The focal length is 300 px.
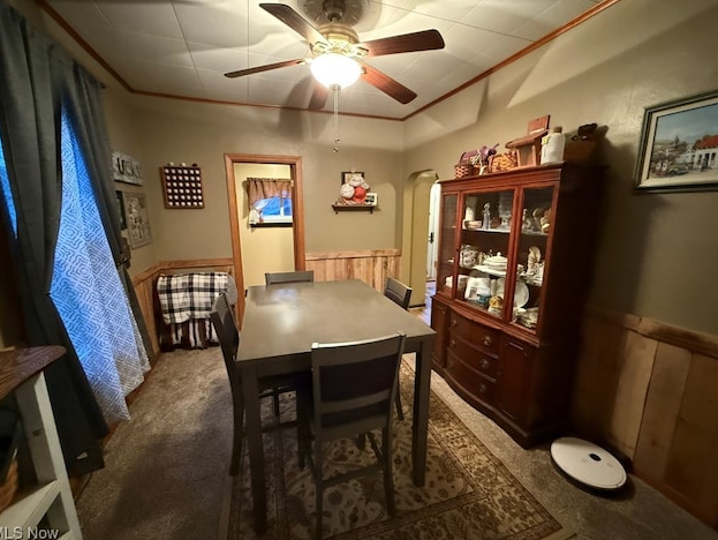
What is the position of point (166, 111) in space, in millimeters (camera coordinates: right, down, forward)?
(-1942, -1595, 3026)

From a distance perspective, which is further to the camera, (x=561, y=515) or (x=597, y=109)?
(x=597, y=109)

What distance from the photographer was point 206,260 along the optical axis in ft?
11.1

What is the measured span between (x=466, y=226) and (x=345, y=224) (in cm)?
180

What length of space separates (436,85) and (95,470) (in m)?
3.69

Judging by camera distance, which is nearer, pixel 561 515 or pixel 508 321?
pixel 561 515

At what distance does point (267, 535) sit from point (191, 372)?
181 cm

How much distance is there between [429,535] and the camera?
1.33 m

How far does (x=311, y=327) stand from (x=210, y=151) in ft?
8.70

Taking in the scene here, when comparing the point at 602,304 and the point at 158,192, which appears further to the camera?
the point at 158,192

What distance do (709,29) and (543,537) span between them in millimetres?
2322

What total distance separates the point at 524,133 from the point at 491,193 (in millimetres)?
506

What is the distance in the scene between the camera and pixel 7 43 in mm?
1269

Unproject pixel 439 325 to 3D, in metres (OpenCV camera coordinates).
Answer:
(0.69, 0.48, 2.58)

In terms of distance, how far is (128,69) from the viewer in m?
2.37

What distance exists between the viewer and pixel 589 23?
5.70 ft

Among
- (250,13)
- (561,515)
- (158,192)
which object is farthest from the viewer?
(158,192)

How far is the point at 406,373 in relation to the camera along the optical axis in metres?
2.76

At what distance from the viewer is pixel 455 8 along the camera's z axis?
169 cm

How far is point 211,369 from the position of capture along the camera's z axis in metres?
2.77

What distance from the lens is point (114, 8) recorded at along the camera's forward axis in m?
1.65

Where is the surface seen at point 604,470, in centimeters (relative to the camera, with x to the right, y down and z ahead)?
(132, 108, 162)

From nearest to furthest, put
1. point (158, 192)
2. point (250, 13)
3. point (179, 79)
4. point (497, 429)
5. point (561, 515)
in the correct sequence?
point (561, 515), point (250, 13), point (497, 429), point (179, 79), point (158, 192)
